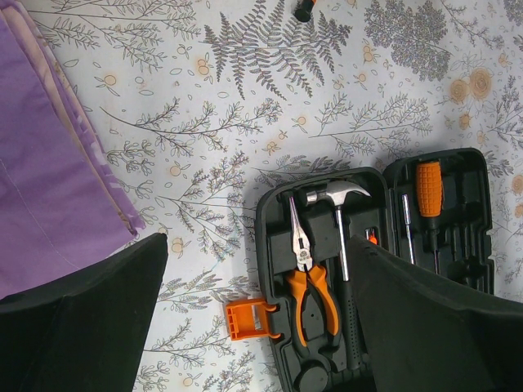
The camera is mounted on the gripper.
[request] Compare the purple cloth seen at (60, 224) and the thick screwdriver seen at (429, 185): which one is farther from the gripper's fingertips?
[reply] thick screwdriver
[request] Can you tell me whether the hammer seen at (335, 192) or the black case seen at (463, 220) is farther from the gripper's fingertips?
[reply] black case
